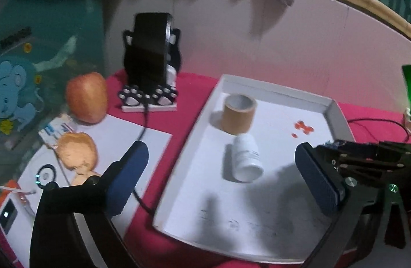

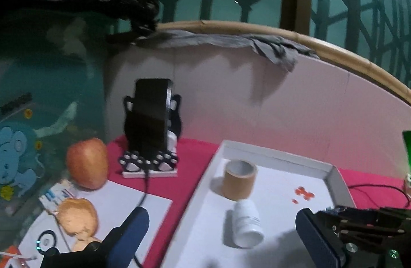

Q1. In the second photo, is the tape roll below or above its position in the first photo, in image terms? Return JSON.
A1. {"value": "below"}

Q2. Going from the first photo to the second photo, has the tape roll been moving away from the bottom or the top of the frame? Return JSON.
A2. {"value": "the top"}

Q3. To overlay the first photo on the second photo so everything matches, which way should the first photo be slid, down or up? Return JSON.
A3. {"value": "down"}

